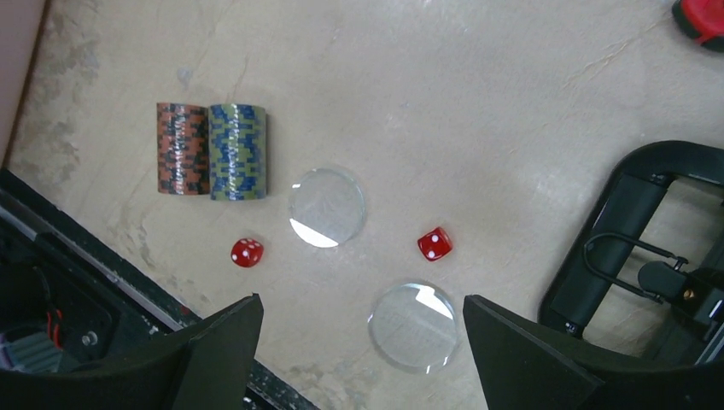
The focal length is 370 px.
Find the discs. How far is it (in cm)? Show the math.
Location: (412, 325)
Opposite edges: (376, 304), (455, 348)
Apparent size = √((455 - 376)² + (348 - 304)²) = 90 px
Physical size ≈ 6.4 cm
Depth = focal length × physical size / apparent size = 370 × 6.4 / 90 = 26.3 cm
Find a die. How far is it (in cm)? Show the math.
Location: (434, 243)
Opposite edges: (422, 253), (448, 236)
Apparent size = √((448 - 422)² + (253 - 236)²) = 31 px
Physical size ≈ 2.0 cm
Depth = focal length × physical size / apparent size = 370 × 2.0 / 31 = 23.9 cm
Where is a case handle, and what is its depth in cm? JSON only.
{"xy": [623, 222], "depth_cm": 20.1}
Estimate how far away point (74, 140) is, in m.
0.351
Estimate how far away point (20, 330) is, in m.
0.352
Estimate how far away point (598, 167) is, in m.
0.219
